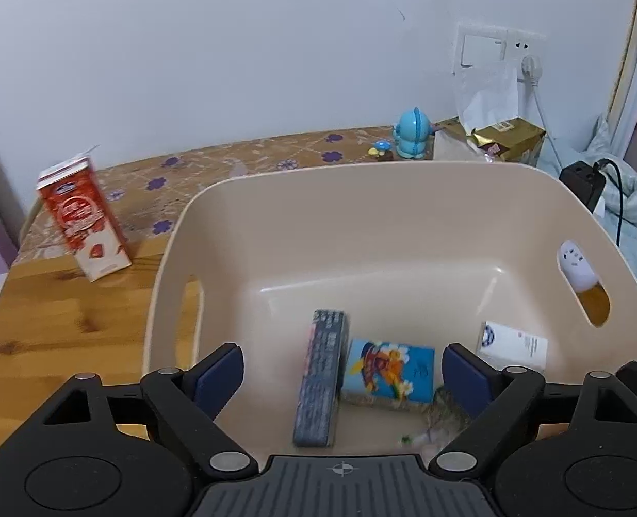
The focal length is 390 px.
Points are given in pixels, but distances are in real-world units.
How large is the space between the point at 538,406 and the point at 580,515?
0.150 ft

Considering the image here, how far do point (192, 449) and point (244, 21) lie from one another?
1.717 ft

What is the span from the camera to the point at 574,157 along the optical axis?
57.9 centimetres

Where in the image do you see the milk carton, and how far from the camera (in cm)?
(84, 219), 33.2 cm

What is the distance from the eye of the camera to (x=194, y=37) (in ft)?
1.46

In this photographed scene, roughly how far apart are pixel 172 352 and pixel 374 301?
19.0 centimetres

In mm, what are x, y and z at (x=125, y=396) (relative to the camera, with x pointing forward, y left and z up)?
(85, 50, -35)

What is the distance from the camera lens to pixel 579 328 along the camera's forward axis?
0.25 metres

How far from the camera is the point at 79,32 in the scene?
393 mm

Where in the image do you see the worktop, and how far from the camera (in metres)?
[61, 322], 0.340 metres

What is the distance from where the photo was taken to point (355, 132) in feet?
1.88

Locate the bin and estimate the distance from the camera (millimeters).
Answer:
(448, 188), 301 millimeters

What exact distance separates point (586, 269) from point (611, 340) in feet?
0.45

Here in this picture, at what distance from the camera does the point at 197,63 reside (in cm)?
47.3

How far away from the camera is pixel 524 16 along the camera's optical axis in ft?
1.51

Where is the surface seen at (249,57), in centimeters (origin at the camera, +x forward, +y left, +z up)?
(48.1, 10.0, 28.0)

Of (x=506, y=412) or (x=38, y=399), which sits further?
(x=38, y=399)

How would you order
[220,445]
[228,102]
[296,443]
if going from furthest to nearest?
1. [228,102]
2. [296,443]
3. [220,445]

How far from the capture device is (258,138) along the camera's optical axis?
1.878 ft

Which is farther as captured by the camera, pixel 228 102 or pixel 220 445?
pixel 228 102
